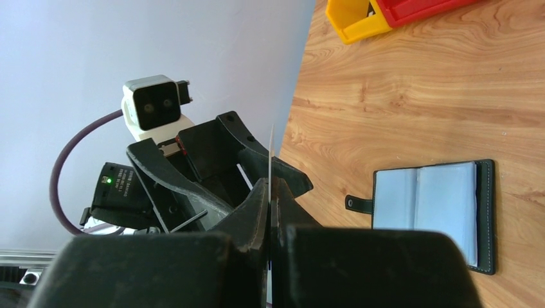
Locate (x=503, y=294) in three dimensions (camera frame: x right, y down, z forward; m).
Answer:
(0.197, 0.120, 0.231)

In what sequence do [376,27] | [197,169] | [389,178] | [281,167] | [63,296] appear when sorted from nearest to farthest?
[63,296] → [281,167] → [197,169] → [389,178] → [376,27]

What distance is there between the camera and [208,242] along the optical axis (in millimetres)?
33

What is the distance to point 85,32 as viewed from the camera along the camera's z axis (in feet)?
2.131

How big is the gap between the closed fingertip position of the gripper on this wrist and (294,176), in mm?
57

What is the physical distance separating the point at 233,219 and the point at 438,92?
1.084ft

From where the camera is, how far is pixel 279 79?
31.21 inches

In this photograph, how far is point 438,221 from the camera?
0.287 meters

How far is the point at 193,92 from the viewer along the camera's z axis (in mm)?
744

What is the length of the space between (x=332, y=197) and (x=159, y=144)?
343 mm

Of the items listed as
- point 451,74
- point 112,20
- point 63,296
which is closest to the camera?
point 63,296

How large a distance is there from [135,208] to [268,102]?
1.885 ft

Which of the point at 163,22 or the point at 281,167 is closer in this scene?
the point at 281,167

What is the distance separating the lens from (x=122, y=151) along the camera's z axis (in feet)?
2.397

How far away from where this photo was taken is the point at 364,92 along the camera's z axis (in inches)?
18.13

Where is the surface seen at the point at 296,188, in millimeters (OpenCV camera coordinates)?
(20, 27, 202)

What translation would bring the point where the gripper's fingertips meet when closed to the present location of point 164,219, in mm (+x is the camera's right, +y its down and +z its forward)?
(-75, 33, 63)

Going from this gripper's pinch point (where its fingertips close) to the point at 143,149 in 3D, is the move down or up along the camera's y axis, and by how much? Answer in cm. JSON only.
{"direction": "up", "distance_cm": 2.0}

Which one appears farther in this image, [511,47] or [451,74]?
[451,74]

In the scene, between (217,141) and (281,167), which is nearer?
(281,167)

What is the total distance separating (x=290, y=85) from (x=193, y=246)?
800 millimetres

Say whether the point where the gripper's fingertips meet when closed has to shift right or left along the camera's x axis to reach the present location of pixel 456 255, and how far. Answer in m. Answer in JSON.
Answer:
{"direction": "right", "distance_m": 0.028}

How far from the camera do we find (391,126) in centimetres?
38.8

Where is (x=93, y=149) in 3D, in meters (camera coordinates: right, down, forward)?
(-0.459, -0.009, 0.713)

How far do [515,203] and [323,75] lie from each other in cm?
44.7

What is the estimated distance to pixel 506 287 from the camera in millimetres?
229

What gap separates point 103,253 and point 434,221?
330 mm
